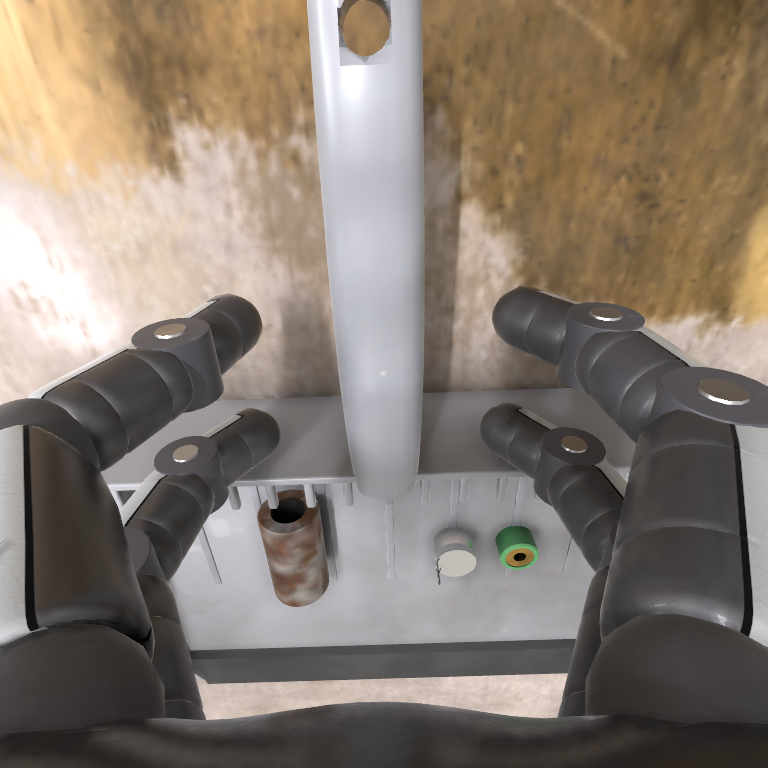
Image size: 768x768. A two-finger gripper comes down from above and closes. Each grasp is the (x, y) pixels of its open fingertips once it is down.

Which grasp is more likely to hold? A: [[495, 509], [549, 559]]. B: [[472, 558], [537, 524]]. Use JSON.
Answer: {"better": "A", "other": "blocked"}

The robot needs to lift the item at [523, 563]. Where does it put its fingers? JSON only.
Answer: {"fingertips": [[479, 580], [552, 494]]}

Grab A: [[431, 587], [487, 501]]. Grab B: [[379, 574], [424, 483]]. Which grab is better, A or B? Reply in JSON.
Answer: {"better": "A", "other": "misses"}

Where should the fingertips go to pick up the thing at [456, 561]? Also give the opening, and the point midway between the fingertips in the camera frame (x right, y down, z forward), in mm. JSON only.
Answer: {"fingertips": [[409, 551], [495, 539]], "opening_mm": 41, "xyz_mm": [33, 77, 223]}

